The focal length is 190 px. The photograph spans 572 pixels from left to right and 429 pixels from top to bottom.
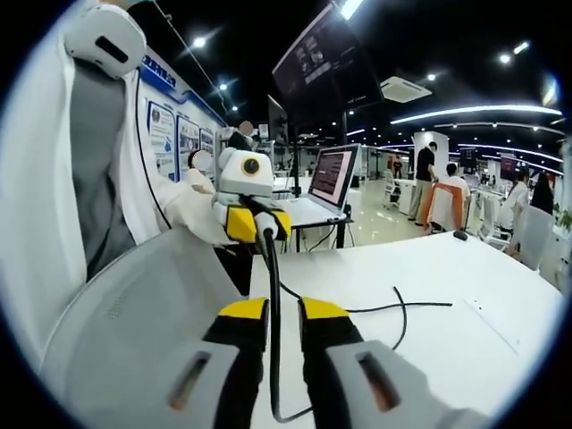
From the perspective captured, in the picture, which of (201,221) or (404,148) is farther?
(404,148)

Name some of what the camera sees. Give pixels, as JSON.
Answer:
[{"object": "cable", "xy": [275, 297]}]

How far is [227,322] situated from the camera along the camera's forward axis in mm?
79

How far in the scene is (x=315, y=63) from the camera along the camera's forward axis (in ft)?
1.651

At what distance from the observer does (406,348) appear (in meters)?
0.247

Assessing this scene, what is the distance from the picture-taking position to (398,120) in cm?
401.4

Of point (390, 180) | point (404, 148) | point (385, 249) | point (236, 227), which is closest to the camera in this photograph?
point (236, 227)

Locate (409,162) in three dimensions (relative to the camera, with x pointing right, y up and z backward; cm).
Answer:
(370.2, 160.1, -461.3)

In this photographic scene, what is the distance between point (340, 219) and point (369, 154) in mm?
5236

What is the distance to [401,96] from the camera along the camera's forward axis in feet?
8.053

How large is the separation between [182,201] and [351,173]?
1.612ft

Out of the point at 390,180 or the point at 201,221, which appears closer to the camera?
the point at 201,221

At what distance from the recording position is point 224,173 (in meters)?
0.239

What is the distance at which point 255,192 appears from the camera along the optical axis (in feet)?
0.837

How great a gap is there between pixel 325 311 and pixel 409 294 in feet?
1.550

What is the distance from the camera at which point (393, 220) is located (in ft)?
10.852

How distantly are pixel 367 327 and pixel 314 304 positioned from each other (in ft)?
1.095

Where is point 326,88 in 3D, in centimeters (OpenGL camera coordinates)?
(14.1, 44.4, -53.7)
